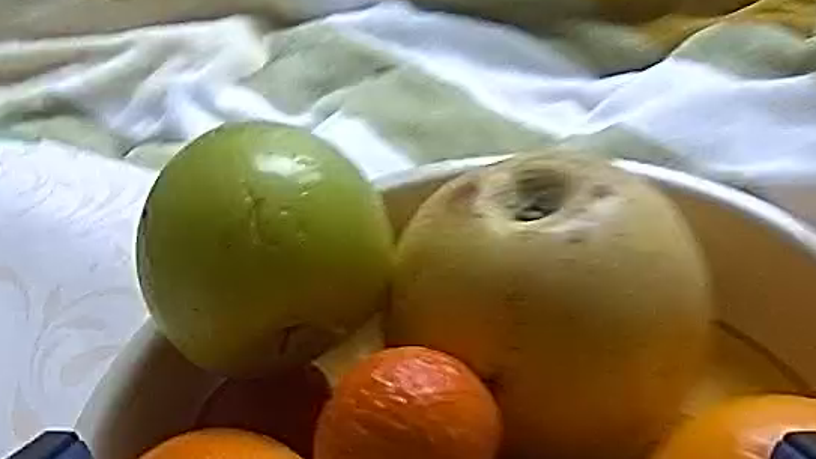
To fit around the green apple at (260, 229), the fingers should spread 5 cm.
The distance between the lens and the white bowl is 25 cm.
